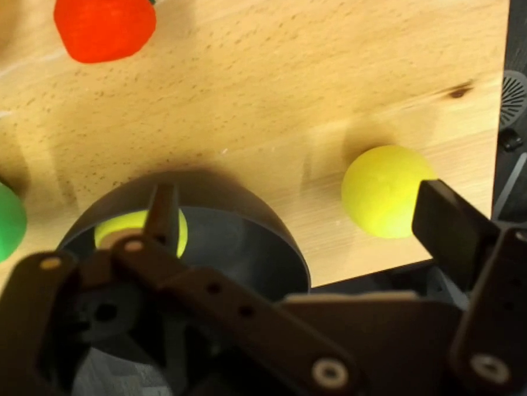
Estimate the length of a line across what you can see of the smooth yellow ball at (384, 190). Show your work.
Actual size ≈ 6.1 cm
Opposite edges: (365, 232), (404, 147)
Size in the image = sqrt((404 - 365)^2 + (232 - 147)^2) = 94 px
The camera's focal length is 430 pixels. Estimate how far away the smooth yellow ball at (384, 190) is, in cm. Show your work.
Distance = focal length * actual size / size in the image = 430 * 6.1 / 94 = 27.9 cm
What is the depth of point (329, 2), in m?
0.234
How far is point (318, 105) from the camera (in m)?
0.271
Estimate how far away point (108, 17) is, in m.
0.202
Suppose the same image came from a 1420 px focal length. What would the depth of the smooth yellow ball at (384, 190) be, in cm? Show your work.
Distance = focal length * actual size / size in the image = 1420 * 6.1 / 94 = 92.1 cm
